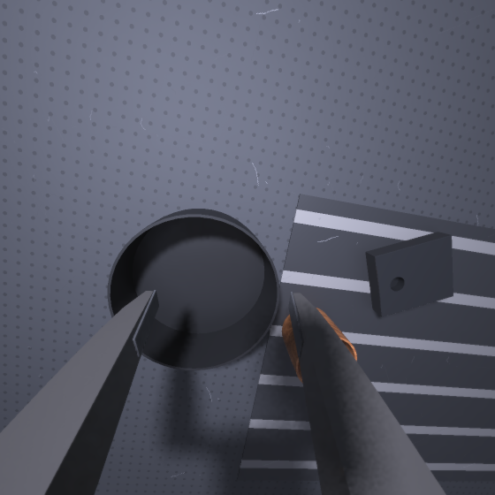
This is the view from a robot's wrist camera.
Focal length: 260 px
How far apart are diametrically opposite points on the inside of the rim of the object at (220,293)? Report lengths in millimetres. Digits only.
119
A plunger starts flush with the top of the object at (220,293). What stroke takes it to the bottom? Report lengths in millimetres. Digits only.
46
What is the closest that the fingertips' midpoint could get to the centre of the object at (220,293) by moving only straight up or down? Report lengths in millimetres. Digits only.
25
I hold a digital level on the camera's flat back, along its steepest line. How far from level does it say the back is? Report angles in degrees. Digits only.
16
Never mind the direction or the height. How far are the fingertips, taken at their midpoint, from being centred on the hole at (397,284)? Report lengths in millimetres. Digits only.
165
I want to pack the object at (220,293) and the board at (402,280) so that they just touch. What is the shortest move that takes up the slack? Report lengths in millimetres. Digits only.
96
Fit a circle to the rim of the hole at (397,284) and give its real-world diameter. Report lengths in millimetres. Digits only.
14
